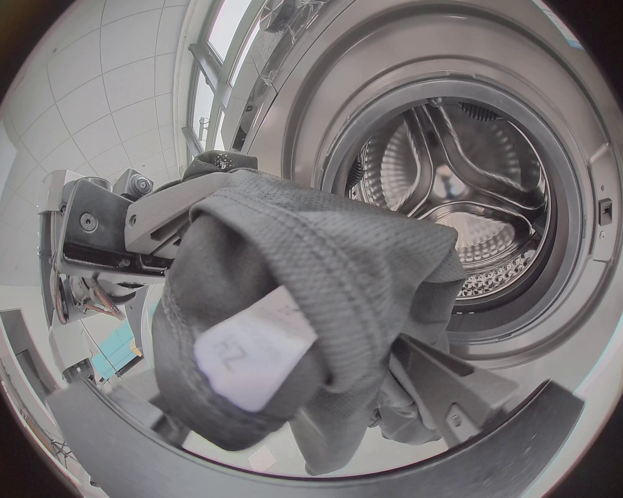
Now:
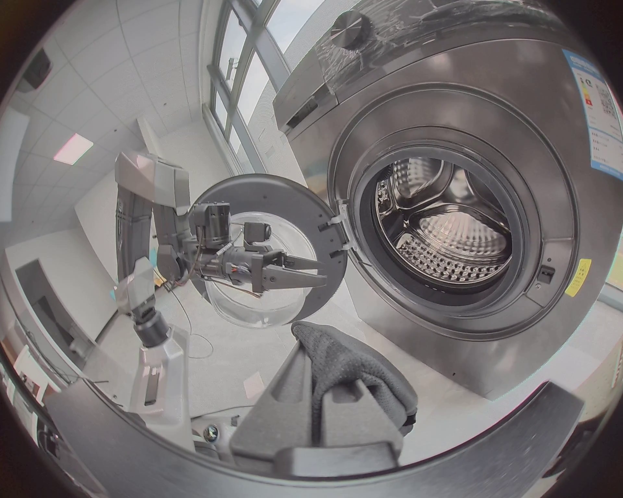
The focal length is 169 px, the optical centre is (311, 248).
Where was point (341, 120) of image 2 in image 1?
[284, 112]
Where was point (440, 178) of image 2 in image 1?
[421, 181]
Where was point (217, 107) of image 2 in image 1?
hidden
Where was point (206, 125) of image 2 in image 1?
hidden
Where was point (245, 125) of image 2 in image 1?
hidden
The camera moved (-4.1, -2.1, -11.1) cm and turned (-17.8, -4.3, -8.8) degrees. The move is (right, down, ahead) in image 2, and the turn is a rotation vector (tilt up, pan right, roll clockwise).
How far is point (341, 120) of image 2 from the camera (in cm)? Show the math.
Match in image 1: (284, 112)
Lens distortion: too large to triangulate
Depth ≈ 23.2 cm
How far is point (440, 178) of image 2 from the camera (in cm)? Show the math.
Match in image 1: (421, 181)
Lens distortion: too large to triangulate
Depth ≈ 38.1 cm
